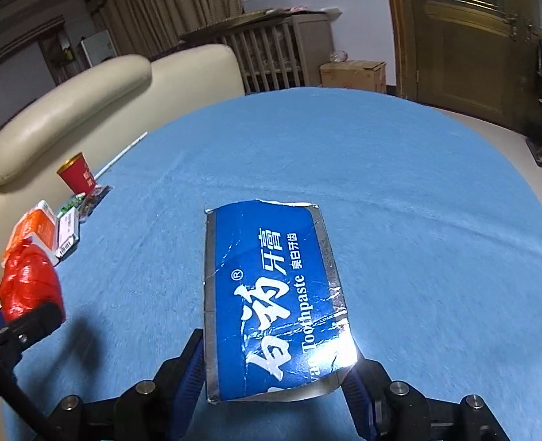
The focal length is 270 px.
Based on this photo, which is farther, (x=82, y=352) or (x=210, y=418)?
(x=82, y=352)

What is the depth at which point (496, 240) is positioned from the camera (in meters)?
0.199

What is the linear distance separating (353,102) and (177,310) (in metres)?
0.504

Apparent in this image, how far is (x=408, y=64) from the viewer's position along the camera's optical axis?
1882 millimetres

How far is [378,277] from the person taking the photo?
20.3cm

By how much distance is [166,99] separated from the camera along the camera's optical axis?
0.703 m

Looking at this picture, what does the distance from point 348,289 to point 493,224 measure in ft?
0.590

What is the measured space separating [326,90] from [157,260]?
548mm

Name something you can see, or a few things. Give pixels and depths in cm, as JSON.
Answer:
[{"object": "flattened blue toothpaste box", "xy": [272, 295], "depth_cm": 9.8}]

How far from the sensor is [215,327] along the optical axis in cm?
9.1

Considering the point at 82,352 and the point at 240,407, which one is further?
the point at 82,352

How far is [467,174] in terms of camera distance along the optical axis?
0.915ft

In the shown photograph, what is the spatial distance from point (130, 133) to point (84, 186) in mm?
243

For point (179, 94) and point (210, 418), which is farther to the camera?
point (179, 94)

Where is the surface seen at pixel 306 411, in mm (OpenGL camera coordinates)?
(23, -118, -139)

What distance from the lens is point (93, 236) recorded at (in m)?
0.351

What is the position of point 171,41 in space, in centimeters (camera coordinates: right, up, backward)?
(-124.1, 235.2, -279.1)

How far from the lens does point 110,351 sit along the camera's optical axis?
199 millimetres
